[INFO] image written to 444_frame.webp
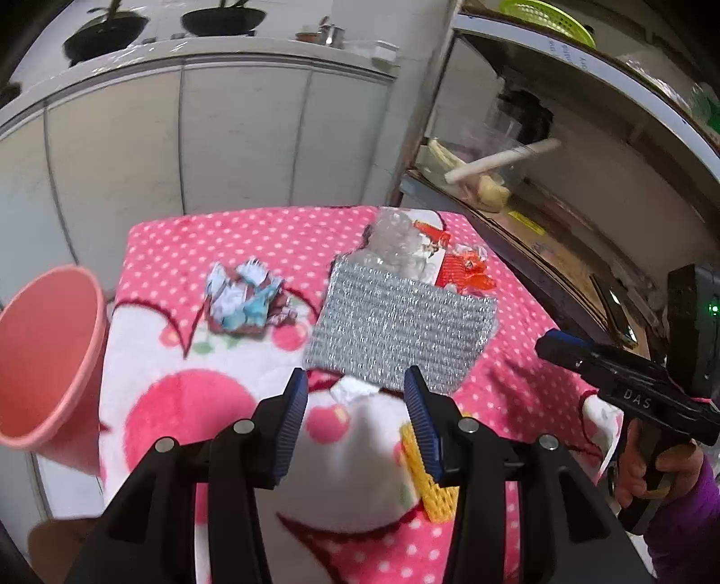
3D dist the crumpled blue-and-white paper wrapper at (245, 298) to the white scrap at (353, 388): 4.0 inches
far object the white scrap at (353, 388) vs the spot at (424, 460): the white scrap at (353, 388)
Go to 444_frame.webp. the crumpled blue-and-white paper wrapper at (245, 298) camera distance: 7.4 inches
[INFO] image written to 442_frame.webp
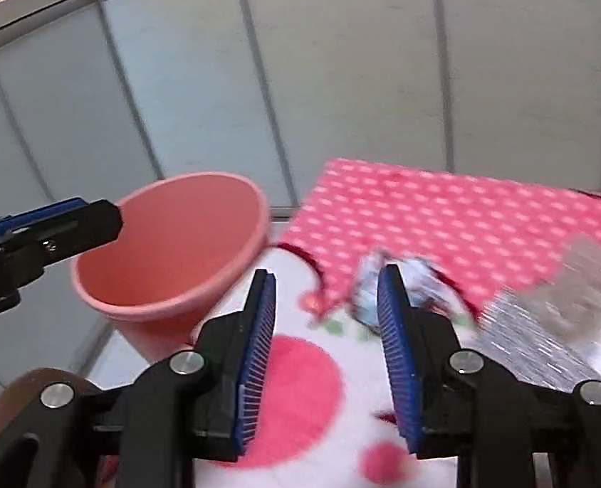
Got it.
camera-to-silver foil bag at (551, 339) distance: 7.6 inches
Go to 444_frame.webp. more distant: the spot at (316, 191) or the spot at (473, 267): the spot at (316, 191)
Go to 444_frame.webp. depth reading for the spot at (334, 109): 30.7 inches
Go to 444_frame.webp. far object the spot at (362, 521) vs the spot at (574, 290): the spot at (574, 290)
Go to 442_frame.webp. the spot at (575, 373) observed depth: 6.8 inches
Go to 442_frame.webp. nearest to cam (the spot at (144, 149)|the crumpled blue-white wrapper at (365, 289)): the crumpled blue-white wrapper at (365, 289)
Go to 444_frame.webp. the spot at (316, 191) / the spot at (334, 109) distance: 13.1 inches
